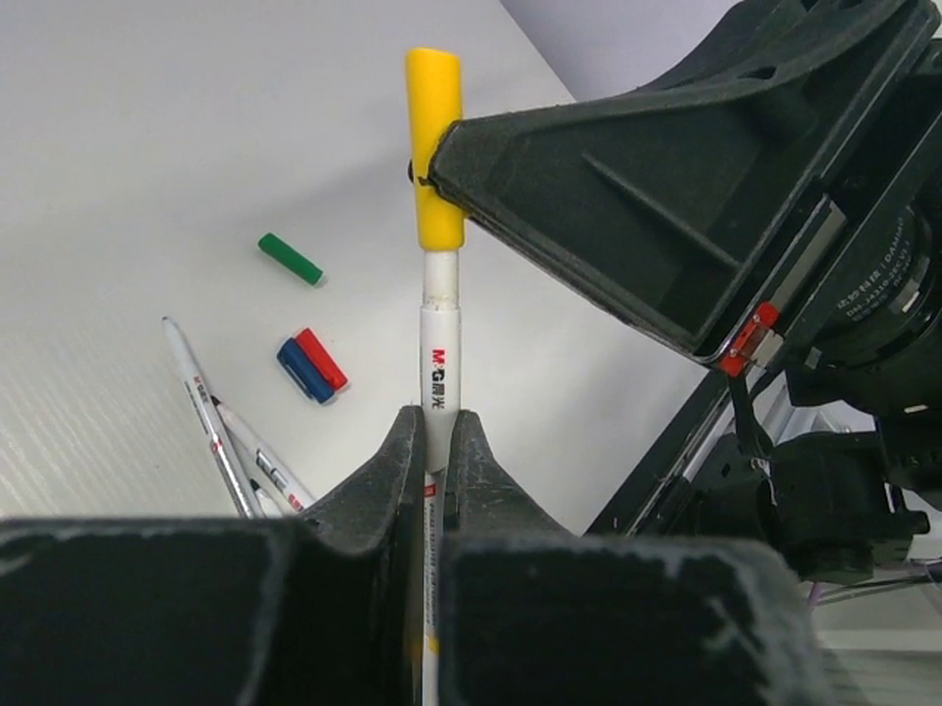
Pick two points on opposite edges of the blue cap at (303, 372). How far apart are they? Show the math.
Actual span ≈ 4.1 cm
Edges: (282, 345), (326, 401)
Span in pixels = √((326 - 282)² + (401 - 345)²) = 71 px
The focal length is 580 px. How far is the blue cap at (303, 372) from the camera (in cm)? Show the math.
Depth = focal length · actual span / span in pixels = 580 · 4.1 / 71 = 33.5 cm
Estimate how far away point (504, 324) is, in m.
0.438
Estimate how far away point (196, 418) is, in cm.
30.1
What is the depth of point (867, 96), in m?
0.134
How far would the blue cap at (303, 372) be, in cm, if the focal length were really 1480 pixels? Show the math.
Depth = focal length · actual span / span in pixels = 1480 · 4.1 / 71 = 85.5 cm
